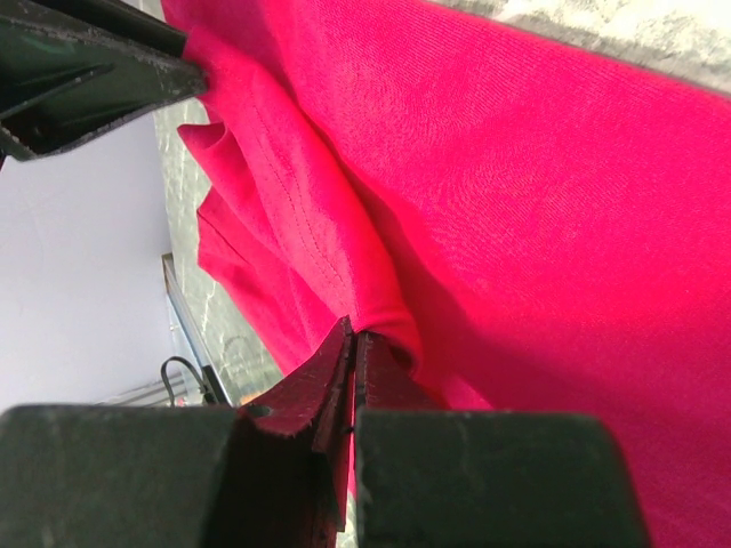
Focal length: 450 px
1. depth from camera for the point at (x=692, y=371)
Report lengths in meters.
0.088 m
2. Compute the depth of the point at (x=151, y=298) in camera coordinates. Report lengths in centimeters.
69.9 cm
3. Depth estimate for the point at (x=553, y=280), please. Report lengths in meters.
0.107 m
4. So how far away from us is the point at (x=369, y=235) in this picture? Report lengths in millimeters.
146 mm
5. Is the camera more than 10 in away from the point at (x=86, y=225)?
yes
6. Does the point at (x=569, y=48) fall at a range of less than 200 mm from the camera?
yes
